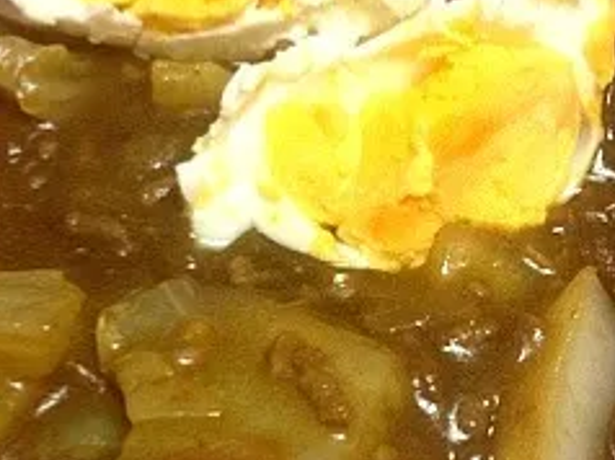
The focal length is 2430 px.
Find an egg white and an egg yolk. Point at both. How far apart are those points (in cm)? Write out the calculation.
Egg white: at (308, 9), depth ~ 27.4 cm
Egg yolk: at (430, 140), depth ~ 26.6 cm
Gap across the image ~ 2.1 cm
Depth gap = 27.4 - 26.6 = 0.8 cm
Straight-line distance = sqrt(gap across the image**2 + depth gap**2) = sqrt(2.1**2 + 0.8**2) = 2.2 cm
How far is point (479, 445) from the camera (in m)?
0.247
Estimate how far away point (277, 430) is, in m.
0.235
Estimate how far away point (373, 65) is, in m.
0.270
